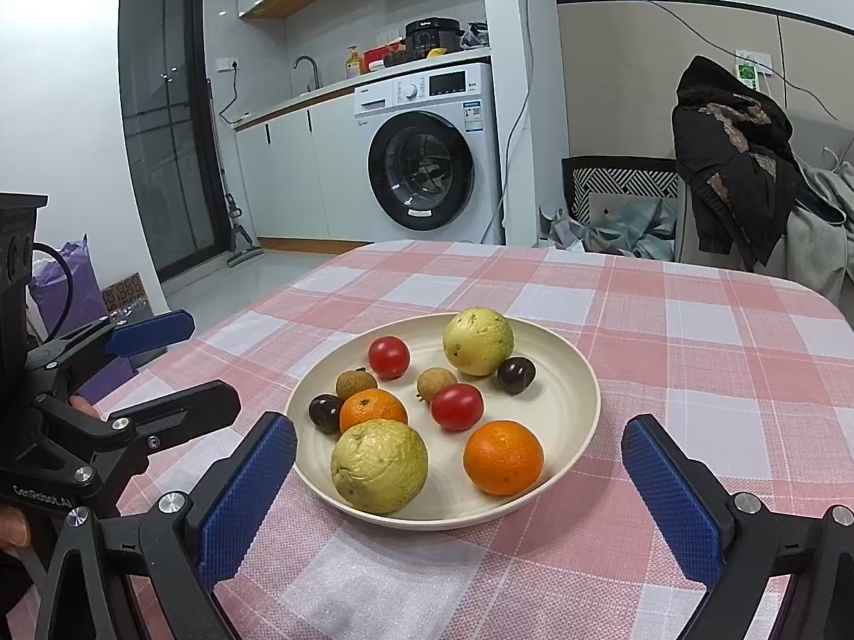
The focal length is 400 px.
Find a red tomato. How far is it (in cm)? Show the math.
Pixel: (457, 405)
Endpoints: (430, 407), (484, 407)
Size in the image = 484 - 430 = 54 px
Actual size ~ 3.2 cm
Depth = focal length * actual size / size in the image = 400 * 3.2 / 54 = 23.7 cm
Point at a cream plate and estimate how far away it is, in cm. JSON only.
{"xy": [557, 405], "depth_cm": 24.6}
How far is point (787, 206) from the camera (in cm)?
75.3
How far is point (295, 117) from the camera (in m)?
1.78
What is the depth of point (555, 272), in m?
0.45
